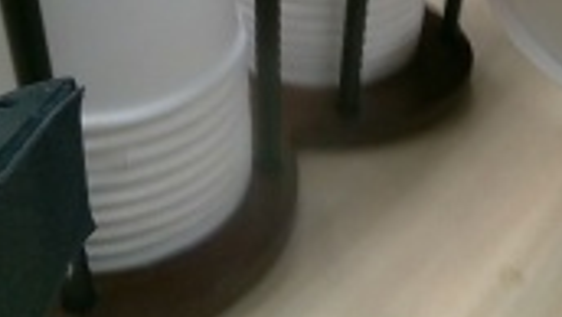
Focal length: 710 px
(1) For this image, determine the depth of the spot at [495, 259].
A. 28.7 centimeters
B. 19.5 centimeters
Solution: B.
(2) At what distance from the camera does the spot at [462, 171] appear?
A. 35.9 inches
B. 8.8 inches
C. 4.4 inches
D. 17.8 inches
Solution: B.
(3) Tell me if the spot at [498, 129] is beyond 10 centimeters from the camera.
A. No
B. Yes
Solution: B.
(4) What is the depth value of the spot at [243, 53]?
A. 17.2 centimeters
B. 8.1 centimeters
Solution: A.
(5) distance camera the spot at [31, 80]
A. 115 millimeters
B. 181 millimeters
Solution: A.
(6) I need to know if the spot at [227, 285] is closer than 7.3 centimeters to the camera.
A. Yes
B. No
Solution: B.
